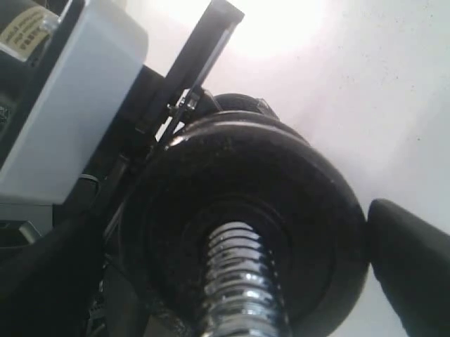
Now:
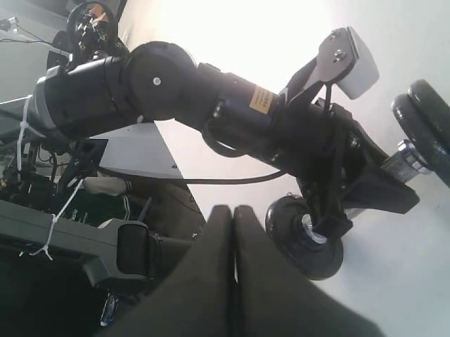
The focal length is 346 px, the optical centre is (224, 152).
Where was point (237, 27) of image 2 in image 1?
out of view
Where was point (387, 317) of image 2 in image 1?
hidden
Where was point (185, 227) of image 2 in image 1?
hidden
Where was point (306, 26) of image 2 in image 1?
out of view
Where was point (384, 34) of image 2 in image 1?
out of view
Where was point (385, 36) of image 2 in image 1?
out of view
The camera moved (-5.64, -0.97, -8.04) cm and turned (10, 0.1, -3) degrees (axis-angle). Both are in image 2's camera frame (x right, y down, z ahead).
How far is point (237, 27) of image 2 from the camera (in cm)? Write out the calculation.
Match in image 1: out of view, so can't triangulate
Estimated depth ≈ 74.8 cm
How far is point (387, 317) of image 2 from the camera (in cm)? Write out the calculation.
Match in image 1: hidden, so can't triangulate
Estimated depth ≈ 31.1 cm
